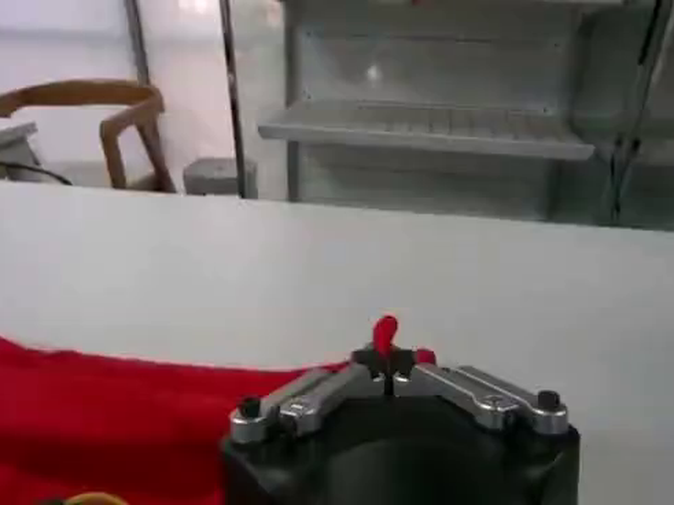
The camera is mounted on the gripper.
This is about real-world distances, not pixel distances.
distance between the spot at pixel (118,163) and the spot at pixel (61,28) - 0.92 metres
estimated depth of the spot at pixel (118,163) - 1.44 metres
camera-to-spot at pixel (497,335) distance - 0.35 metres
depth of the spot at pixel (441,43) - 1.40 metres
distance from camera to the spot at pixel (509,180) - 1.51 metres
depth to the spot at pixel (61,28) - 1.93 metres
the spot at pixel (209,118) depth value - 1.93 metres
